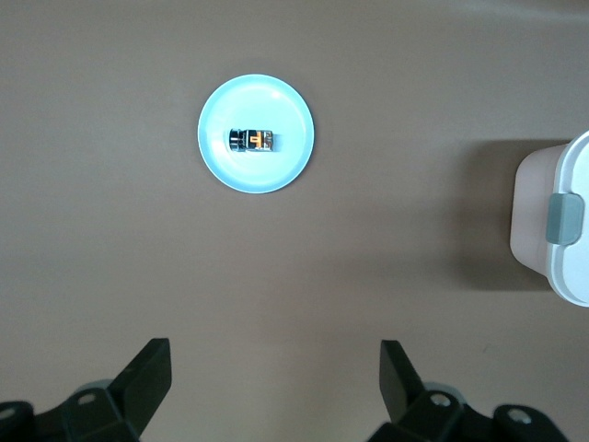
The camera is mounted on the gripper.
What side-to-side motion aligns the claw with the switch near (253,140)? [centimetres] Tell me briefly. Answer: It's 5.8 centimeters left.
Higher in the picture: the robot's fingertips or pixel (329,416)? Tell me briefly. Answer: In the picture, the robot's fingertips appear higher than pixel (329,416).
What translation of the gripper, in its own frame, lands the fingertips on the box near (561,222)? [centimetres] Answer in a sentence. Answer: Move the gripper 34.3 centimeters right, 4.0 centimeters up and 28.7 centimeters forward.
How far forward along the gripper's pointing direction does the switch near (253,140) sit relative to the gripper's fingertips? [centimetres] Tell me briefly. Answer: About 40.3 centimeters.
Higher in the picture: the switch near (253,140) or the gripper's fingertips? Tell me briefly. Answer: In the picture, the switch near (253,140) appears higher than the gripper's fingertips.
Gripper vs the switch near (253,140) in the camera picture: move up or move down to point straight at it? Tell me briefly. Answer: Up, as the camera sees it.
